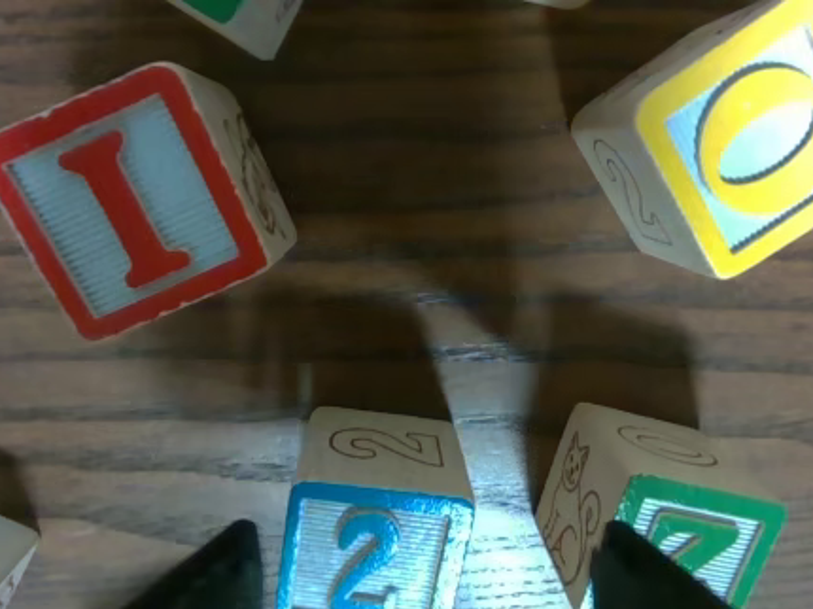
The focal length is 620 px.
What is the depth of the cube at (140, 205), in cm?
7.8
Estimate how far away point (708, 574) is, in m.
0.105
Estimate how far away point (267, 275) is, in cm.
11.5
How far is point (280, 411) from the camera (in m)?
0.123
